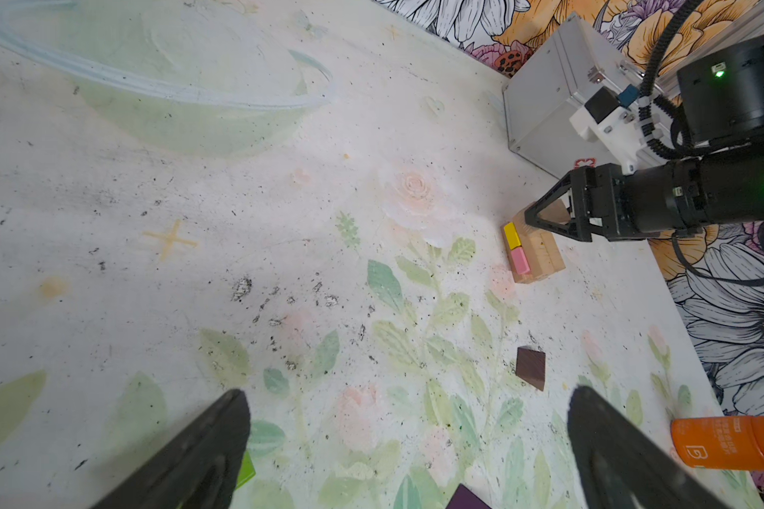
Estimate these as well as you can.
Lateral offset, tool tip to the purple block near (464, 499), in cm? Number only. Positive means right. Answer: +4.4
Relative to my gripper, is the dark-brown block near (531, 360) on the left or the right? Answer: right
By how much should the gripper move forward to bring its tips level with the dark-brown block near (531, 360), in cm? Number only. Answer: 19.6
In the image seen by the wrist camera, must the arm shift upward or downward to aim at the purple block near (464, 499)? Answer: down
What's the approach-axis offset to the purple block near (464, 499) from the fingertips, in cm? Number only. Answer: 8.2
